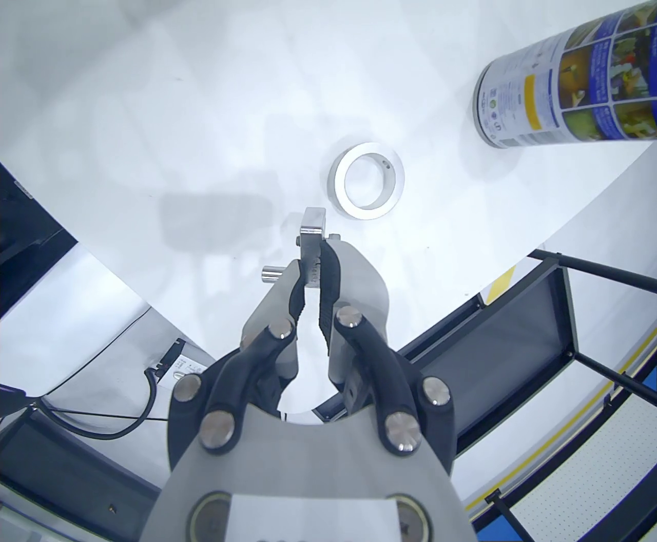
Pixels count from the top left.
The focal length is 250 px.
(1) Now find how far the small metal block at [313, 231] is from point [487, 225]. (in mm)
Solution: 174 millimeters
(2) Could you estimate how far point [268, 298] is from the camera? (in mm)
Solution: 102 millimeters
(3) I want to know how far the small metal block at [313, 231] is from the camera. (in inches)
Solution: 4.6 inches
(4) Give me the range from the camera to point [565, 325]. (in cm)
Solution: 61.9 centimeters
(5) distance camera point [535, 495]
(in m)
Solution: 1.549 meters
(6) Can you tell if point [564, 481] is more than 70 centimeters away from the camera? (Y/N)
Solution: Y
